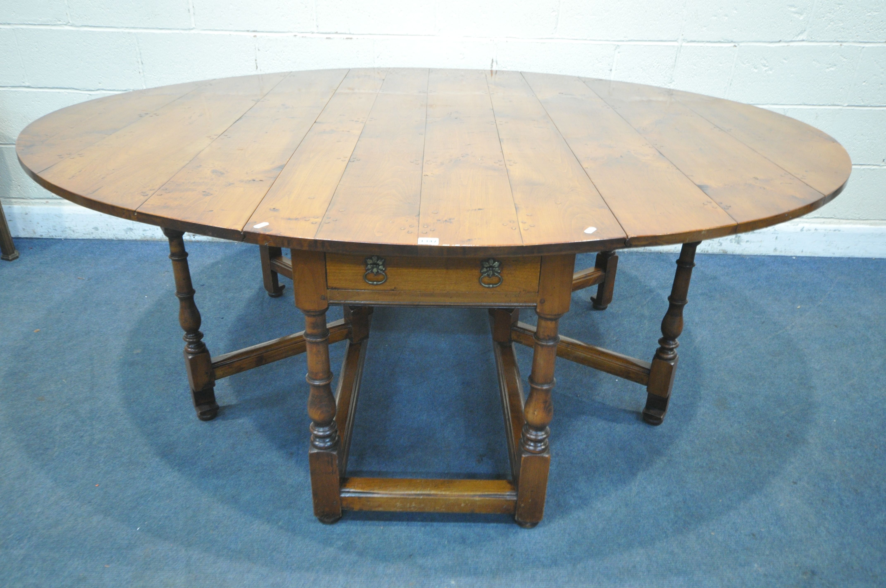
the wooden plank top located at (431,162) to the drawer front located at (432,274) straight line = 0.37 metres
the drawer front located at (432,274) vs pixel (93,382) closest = The drawer front located at (432,274)
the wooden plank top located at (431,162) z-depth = 2.11 metres
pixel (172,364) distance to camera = 2.99 metres
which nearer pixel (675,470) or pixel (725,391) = Pixel (675,470)
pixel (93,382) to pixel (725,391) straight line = 2.22 metres
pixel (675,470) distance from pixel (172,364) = 1.79 metres
